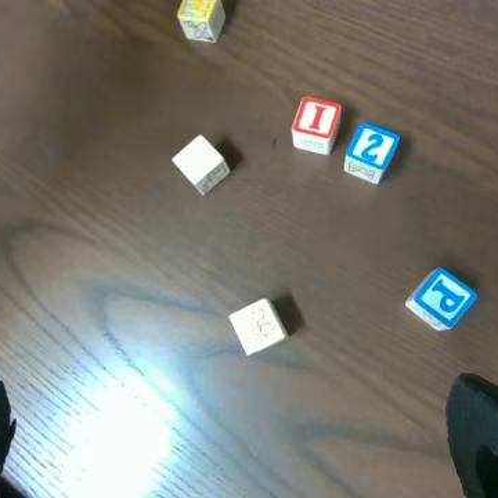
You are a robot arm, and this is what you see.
grip width for the white block seen at (257, 325) - 1.2 inches.
